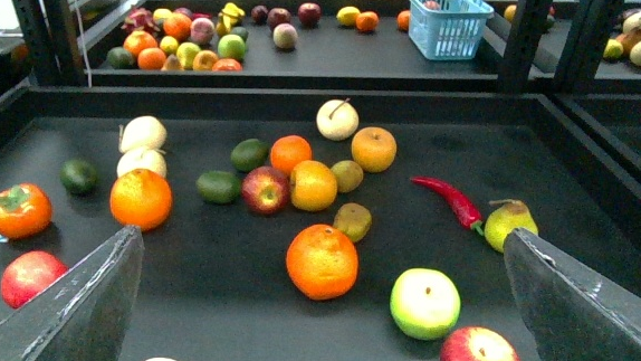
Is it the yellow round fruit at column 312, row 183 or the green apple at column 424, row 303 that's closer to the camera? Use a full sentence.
For the yellow round fruit at column 312, row 183 versus the green apple at column 424, row 303, closer to the camera is the green apple.
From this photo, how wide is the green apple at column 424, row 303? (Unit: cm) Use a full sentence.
To fit around the green apple at column 424, row 303, the fingers should spread 8.5 centimetres.
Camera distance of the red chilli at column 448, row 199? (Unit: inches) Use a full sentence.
Seen from the camera, the red chilli at column 448, row 199 lies at a depth of 31.2 inches.
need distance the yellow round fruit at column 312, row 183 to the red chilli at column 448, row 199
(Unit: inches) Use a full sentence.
The distance from the yellow round fruit at column 312, row 183 to the red chilli at column 448, row 199 is 10.0 inches.
